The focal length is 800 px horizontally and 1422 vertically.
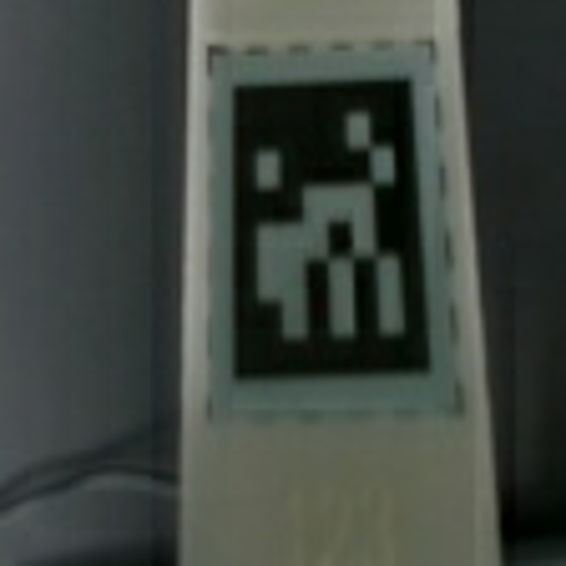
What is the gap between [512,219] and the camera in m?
0.375

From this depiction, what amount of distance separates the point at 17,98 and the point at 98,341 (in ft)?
0.327

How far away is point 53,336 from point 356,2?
347 mm

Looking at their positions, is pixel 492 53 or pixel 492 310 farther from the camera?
pixel 492 310

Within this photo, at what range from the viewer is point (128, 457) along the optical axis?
463 millimetres

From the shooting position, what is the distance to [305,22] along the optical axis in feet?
0.286

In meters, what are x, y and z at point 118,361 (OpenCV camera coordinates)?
(-0.087, 0.023, 0.420)

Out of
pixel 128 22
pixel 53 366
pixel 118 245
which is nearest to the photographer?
pixel 128 22

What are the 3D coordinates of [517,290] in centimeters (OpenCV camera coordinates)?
(11.7, 0.2, 39.9)

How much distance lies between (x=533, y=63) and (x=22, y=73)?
21.1 centimetres

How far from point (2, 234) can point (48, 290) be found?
2.9cm

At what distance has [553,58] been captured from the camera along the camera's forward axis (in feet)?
1.085

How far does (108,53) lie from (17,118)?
4.7cm

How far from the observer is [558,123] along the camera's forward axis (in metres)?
0.348

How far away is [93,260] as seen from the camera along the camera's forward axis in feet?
1.256

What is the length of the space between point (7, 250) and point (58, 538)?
16.1 cm

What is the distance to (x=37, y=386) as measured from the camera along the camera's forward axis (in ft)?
1.408

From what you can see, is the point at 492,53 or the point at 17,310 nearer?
the point at 492,53

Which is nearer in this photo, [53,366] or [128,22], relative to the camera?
[128,22]

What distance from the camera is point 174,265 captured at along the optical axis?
0.387 meters

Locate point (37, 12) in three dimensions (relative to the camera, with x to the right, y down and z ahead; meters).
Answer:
(-0.097, -0.060, 0.315)

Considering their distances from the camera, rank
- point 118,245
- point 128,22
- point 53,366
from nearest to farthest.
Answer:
point 128,22 → point 118,245 → point 53,366

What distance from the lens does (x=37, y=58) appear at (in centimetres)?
32.6
